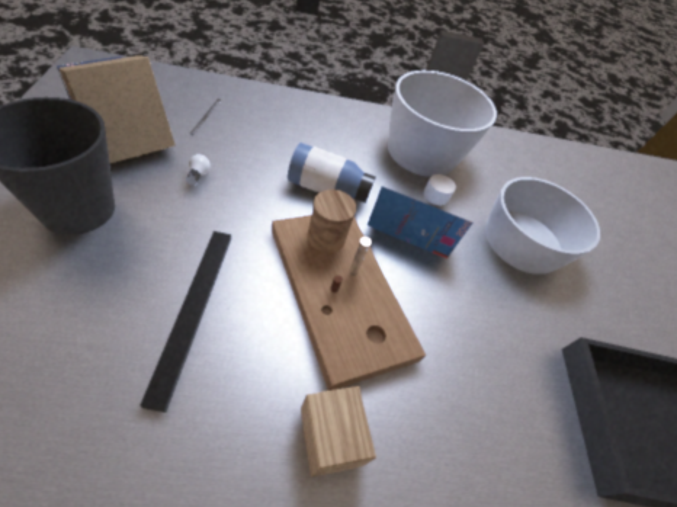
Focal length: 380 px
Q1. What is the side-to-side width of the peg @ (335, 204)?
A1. 3.7 centimeters

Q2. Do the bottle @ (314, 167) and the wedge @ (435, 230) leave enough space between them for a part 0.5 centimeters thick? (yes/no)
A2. yes

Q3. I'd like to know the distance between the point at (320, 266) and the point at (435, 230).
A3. 12.1 centimeters

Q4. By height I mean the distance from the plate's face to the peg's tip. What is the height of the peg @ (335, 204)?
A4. 4.5 centimeters

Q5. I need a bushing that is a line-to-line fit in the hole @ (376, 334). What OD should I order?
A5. 1.7 centimeters

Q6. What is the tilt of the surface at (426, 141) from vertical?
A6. 9°

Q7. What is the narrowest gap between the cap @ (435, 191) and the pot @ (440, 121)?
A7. 1.2 centimeters

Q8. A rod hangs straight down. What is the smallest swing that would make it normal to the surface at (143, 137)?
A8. 65°

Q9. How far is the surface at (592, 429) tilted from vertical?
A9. 0°

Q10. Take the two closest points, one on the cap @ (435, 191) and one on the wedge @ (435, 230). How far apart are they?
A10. 3.7 centimeters

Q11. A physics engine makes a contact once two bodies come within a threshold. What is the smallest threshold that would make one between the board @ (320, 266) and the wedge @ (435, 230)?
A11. 1.6 centimeters

